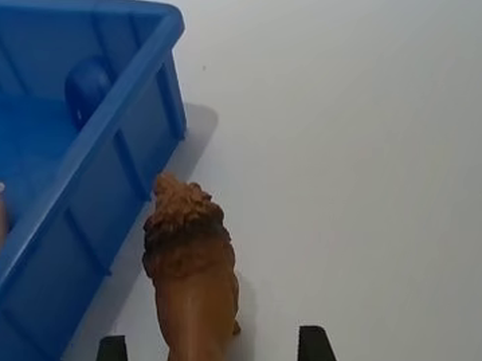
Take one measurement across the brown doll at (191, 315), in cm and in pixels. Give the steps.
Real size ≈ 2.9 cm
Endpoints: (159, 320), (238, 310)
Size in the image = √((238 − 159)² + (320 − 310)²) = 80 px
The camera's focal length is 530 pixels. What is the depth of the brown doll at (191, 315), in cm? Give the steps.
Depth = focal length × real size ÷ size in the image = 530 × 2.9 ÷ 80 = 19.2 cm
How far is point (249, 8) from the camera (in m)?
0.378
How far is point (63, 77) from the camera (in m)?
0.320
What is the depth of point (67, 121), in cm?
32.7
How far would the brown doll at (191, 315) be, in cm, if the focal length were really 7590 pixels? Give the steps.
Depth = focal length × real size ÷ size in the image = 7590 × 2.9 ÷ 80 = 275.1 cm
